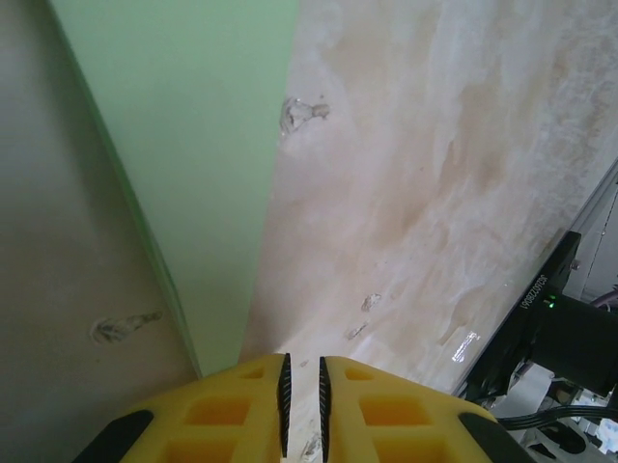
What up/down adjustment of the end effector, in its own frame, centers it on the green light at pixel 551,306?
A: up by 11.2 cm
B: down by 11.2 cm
B
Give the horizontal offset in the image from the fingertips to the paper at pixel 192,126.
left by 1.9 cm
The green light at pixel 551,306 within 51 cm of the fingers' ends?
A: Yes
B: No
A
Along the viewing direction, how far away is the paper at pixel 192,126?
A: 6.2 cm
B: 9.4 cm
A
